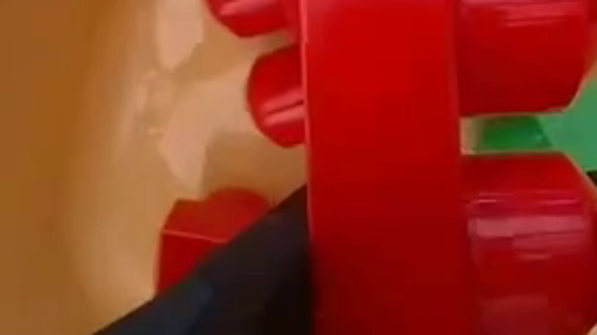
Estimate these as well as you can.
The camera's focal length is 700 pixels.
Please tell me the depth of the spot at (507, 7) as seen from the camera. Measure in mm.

83 millimeters

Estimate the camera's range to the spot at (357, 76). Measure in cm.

8.1 centimeters

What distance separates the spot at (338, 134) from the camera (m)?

0.083 meters

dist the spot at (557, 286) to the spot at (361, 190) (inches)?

1.1 inches

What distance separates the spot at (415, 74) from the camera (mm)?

80 millimeters

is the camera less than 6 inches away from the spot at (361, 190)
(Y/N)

Y

